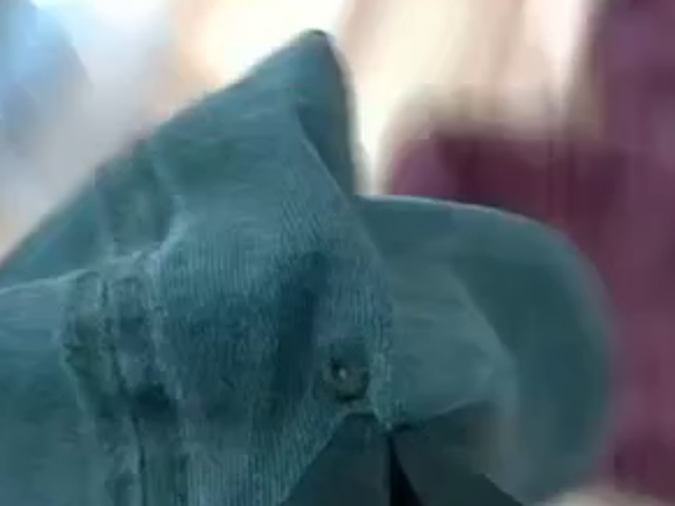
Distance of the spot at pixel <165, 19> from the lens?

approximately 44.6 centimetres

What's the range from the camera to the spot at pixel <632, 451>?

approximately 31.3 centimetres

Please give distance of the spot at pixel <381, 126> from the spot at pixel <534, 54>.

approximately 10.2 centimetres

